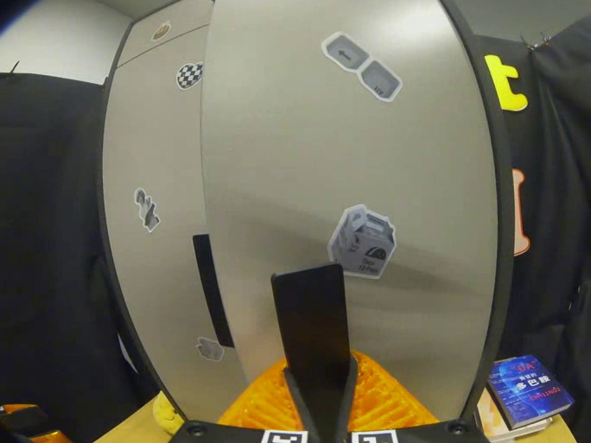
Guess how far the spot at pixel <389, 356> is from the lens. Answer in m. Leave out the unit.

0.248

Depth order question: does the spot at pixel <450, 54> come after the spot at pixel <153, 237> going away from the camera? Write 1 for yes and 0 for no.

0

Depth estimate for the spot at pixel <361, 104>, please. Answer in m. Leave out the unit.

0.221

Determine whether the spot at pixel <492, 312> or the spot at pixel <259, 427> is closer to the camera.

spot at pixel <259, 427>

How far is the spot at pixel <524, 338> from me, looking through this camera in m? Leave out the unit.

0.685

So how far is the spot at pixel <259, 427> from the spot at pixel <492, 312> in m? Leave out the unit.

0.272

